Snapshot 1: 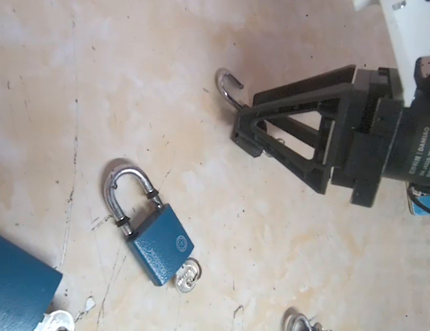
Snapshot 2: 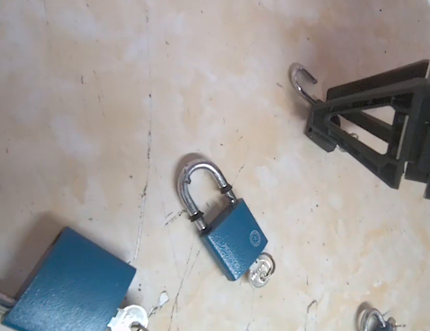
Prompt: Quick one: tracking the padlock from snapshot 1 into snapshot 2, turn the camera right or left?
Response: right

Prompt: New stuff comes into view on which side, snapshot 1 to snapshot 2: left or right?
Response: left

